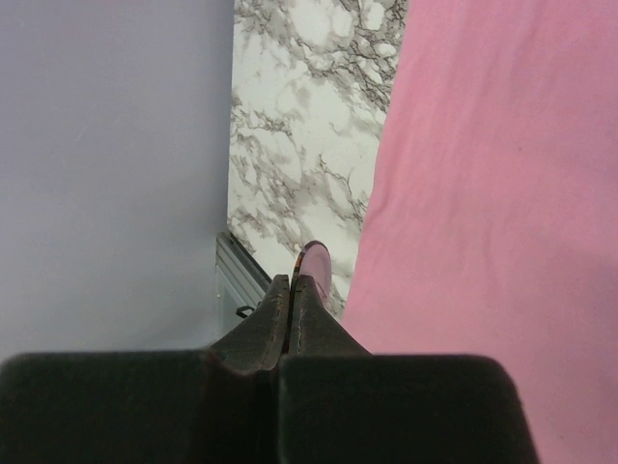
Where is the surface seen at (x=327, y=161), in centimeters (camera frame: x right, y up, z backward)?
(1.7, 7.8, -40.9)

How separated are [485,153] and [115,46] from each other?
0.49m

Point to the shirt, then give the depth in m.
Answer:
[502, 193], 0.252 m

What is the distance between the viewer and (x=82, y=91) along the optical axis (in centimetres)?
50.6

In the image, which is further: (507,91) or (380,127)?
(380,127)

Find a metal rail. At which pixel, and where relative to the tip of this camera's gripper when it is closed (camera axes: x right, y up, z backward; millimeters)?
(237,275), offset (-130, -55, -542)

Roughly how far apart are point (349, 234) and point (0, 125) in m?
0.46

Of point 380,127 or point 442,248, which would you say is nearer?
point 442,248

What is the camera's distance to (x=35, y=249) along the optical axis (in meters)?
0.57

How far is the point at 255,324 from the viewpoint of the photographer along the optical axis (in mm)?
94

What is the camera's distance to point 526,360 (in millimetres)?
256

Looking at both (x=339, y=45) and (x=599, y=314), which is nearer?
(x=599, y=314)

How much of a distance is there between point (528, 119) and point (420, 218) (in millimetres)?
111

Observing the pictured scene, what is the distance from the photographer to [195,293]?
2.551 feet

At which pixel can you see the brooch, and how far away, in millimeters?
(317,263), 160 millimeters

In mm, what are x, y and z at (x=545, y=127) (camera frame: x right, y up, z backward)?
(139, 63, -223)

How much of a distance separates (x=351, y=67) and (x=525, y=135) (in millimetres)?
181

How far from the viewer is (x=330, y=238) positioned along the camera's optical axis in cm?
42.9

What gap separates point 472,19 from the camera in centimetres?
24.8

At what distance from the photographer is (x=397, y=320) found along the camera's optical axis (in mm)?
357
